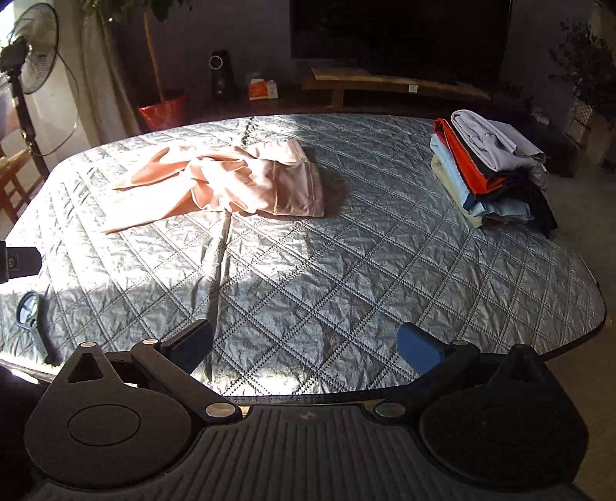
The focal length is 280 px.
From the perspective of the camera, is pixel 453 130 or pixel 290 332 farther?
pixel 453 130

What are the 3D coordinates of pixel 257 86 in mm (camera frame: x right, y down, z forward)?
(-218, -761, 1095)

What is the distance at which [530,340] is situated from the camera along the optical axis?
0.271 meters

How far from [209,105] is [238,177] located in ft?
3.242

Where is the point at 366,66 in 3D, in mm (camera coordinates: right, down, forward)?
(260, -836, 1032)

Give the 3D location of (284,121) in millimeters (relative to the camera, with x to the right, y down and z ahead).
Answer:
(-54, -334, 645)

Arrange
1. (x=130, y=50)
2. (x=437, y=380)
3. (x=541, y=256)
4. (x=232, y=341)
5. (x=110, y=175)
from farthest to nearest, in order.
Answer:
(x=130, y=50) → (x=110, y=175) → (x=541, y=256) → (x=232, y=341) → (x=437, y=380)

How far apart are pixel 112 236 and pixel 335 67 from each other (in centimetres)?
110.7

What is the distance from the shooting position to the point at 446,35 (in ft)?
2.934

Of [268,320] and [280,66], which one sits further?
[280,66]

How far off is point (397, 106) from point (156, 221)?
104.4cm

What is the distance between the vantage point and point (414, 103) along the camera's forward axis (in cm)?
104.1

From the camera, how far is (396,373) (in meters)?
0.265

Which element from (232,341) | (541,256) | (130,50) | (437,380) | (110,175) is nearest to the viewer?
(437,380)

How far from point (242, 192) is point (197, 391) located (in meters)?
0.363

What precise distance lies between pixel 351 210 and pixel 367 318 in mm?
179

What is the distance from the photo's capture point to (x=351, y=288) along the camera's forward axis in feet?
1.098

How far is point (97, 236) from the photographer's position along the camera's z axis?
0.402m

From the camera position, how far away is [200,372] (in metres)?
0.265

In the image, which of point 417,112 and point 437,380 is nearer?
point 437,380

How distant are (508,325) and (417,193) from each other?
264 millimetres

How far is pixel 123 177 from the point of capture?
507mm

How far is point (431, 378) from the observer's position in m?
0.068
